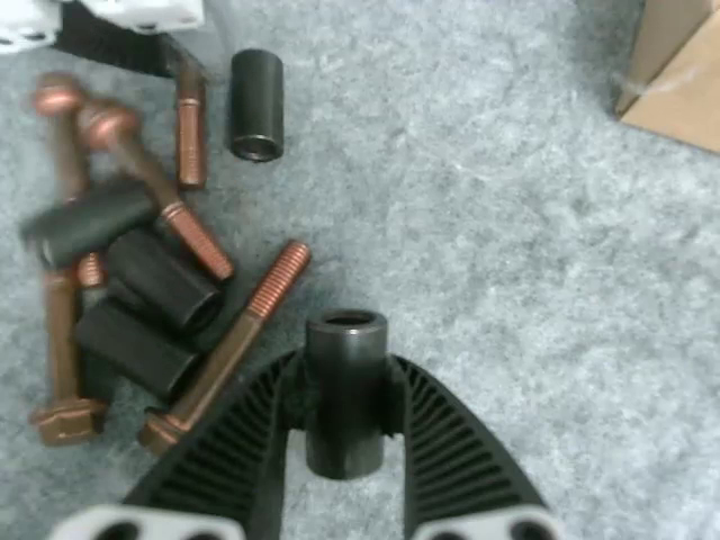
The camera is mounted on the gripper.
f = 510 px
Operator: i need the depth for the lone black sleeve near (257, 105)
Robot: approx. 16.6 cm
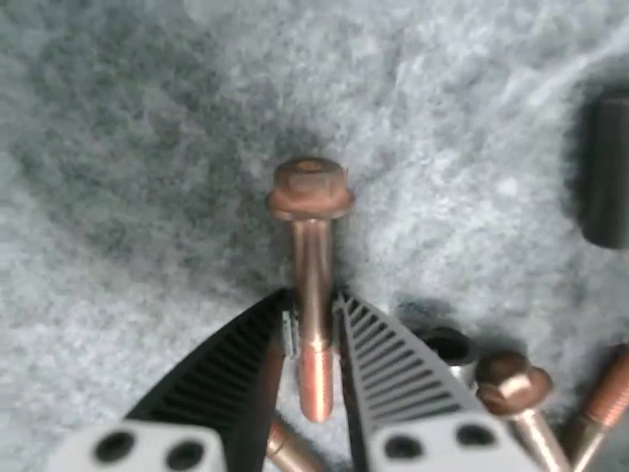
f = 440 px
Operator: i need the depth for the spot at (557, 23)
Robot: approx. 9.3 cm
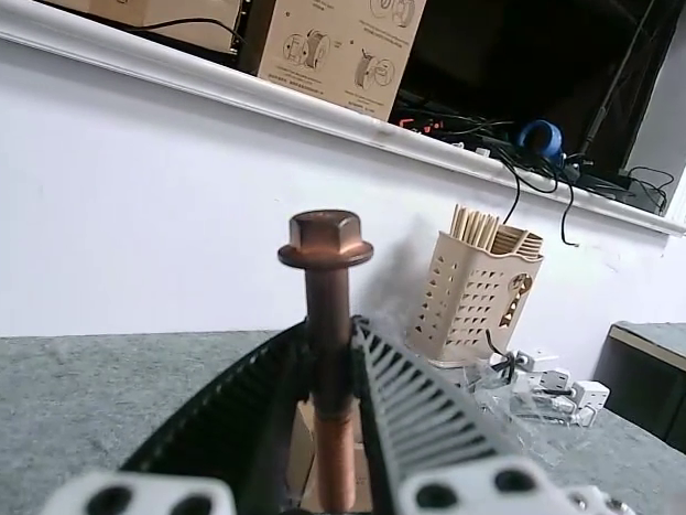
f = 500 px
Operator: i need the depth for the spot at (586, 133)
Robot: approx. 124.4 cm
